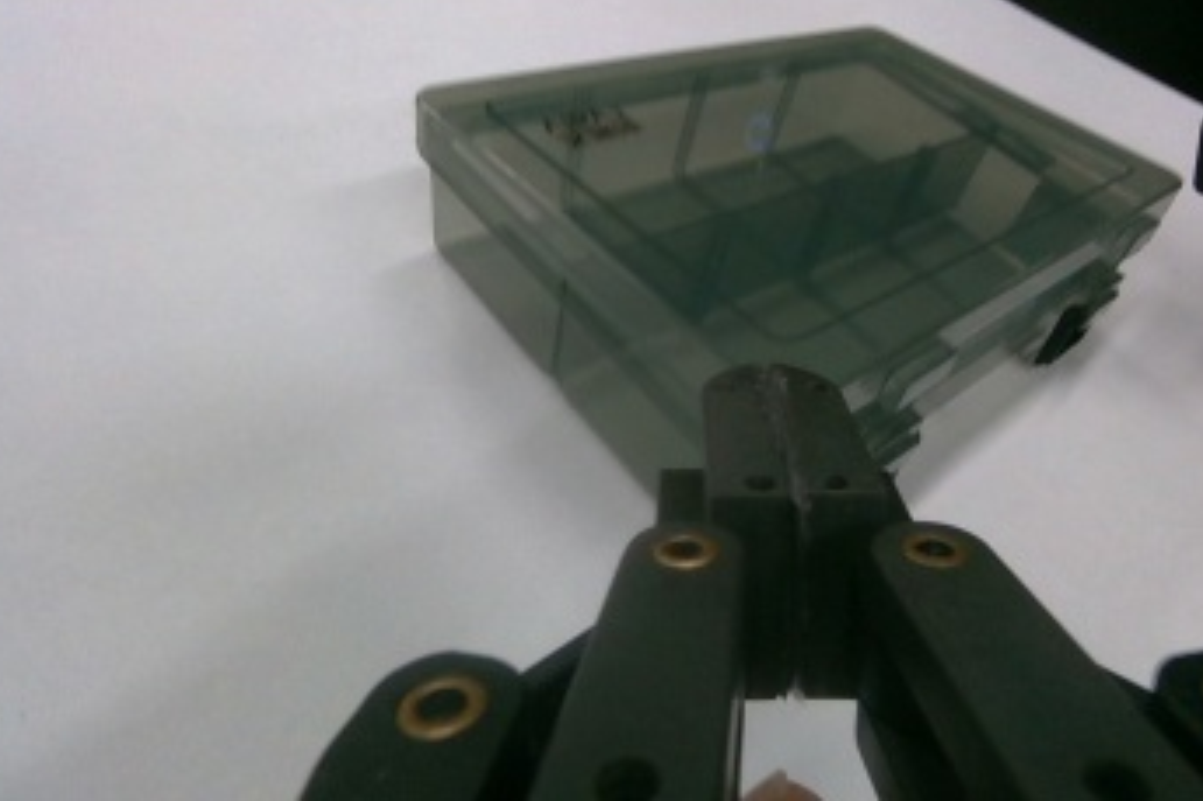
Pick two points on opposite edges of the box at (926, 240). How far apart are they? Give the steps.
True size ≈ 20.4 cm
Edge pixels: (487, 300), (1166, 208)
Size in the image = √((1166 − 487)² + (300 − 208)²) = 685 px
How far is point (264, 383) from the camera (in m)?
0.177
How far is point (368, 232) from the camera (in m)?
0.220
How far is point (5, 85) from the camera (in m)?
0.225
